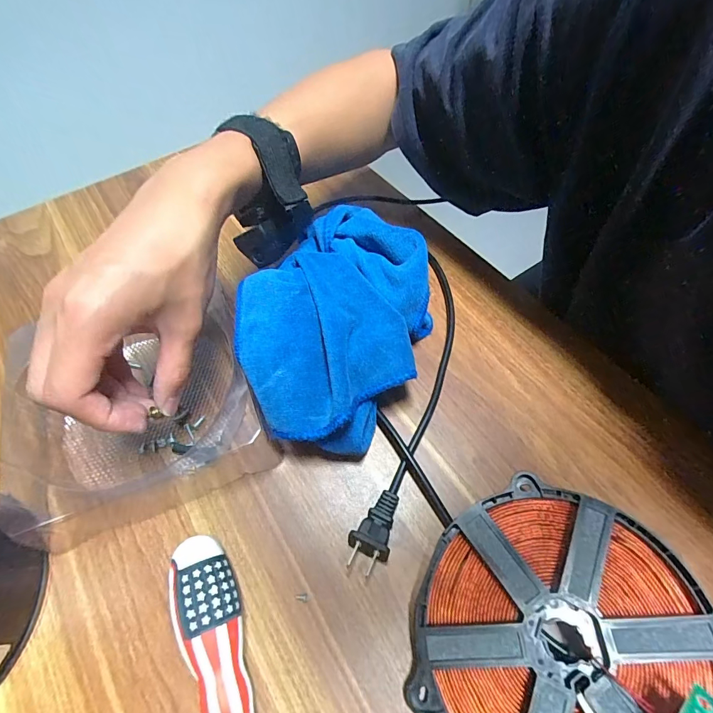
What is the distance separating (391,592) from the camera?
9.73 inches

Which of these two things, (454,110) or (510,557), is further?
(454,110)

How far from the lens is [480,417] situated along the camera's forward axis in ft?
1.001

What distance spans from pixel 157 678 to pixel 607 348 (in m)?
0.377

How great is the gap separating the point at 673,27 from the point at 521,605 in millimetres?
295

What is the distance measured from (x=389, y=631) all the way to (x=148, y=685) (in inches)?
5.65

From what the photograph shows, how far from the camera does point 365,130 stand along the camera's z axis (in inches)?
12.47

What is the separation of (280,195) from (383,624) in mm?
283

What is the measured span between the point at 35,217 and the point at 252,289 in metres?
0.369

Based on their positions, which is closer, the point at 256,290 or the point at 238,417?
the point at 256,290

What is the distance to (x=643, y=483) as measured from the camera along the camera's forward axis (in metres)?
0.278

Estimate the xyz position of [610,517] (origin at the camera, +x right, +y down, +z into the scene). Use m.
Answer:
(0.157, 0.100, 0.241)

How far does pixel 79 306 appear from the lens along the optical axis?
0.619 ft

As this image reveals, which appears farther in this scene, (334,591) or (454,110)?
(454,110)

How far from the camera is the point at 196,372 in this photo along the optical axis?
33.2cm

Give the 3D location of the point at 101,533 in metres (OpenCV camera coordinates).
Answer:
(-0.176, 0.122, 0.269)

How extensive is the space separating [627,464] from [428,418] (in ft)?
0.483

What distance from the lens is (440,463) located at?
11.32 inches

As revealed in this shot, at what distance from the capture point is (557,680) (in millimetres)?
209

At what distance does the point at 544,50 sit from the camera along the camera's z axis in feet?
0.715

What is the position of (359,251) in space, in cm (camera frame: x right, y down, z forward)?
(0.2, -9.1, 33.8)
